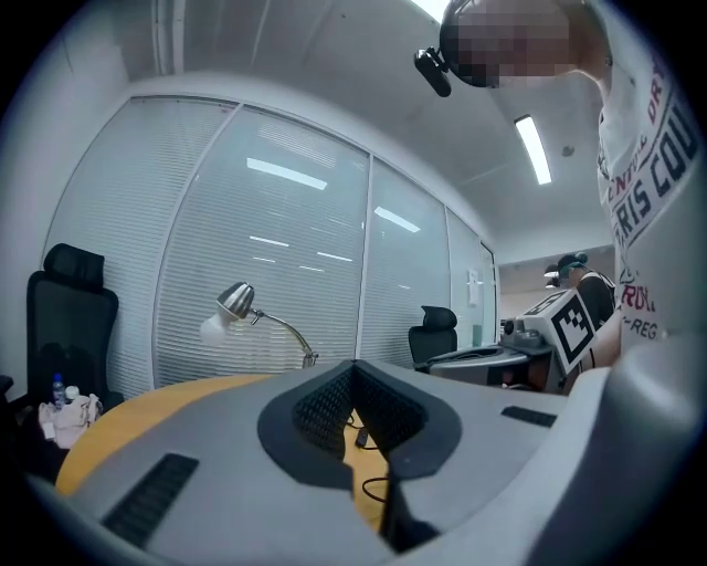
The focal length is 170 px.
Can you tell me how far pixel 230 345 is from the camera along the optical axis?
649 mm

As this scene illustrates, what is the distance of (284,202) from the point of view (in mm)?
853

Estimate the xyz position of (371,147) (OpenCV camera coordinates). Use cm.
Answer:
(17.7, -122.3, 128.9)

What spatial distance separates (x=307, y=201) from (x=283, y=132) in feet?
1.956

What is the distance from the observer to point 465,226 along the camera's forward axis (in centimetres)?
207.7

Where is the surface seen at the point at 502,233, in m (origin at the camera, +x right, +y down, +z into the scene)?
(3.226, -1.005, 2.810)

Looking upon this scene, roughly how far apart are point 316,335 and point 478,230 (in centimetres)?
308.2

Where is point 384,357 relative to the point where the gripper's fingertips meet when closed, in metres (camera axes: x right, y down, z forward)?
(0.217, 0.483, 0.970)

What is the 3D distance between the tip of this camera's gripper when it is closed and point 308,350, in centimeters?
28.7

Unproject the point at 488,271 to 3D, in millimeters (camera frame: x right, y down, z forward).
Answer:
(2441, -160, 2494)

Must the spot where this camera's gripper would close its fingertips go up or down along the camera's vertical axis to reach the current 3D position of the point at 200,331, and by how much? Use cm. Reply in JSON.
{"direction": "down", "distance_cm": 3.2}

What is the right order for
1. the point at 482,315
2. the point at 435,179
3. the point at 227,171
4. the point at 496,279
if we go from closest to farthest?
the point at 227,171 → the point at 435,179 → the point at 482,315 → the point at 496,279

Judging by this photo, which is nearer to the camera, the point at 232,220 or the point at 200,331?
the point at 200,331

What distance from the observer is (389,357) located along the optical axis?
1099 millimetres

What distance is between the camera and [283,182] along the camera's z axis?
857 millimetres

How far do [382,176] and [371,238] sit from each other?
0.632m

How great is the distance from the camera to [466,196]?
235.0 cm

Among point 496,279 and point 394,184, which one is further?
point 496,279

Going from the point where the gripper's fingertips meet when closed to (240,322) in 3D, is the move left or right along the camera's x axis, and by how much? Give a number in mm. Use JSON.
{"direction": "left", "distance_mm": 539}

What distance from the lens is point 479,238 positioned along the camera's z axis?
2354 millimetres

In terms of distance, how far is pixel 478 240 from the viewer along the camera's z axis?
232.1cm

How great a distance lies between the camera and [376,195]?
1207mm

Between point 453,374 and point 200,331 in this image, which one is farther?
point 200,331

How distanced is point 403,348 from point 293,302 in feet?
2.876

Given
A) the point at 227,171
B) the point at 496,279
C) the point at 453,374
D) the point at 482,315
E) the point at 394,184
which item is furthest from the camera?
the point at 496,279

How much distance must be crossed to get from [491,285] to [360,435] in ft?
10.856

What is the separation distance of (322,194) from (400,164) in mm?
1058
